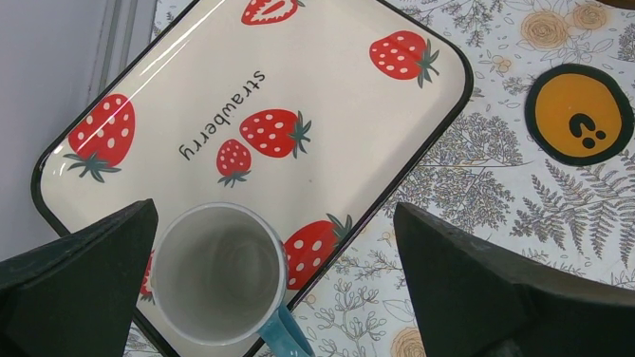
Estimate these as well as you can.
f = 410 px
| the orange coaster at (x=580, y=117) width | 0.085 m |
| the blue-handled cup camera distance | 0.334 m |
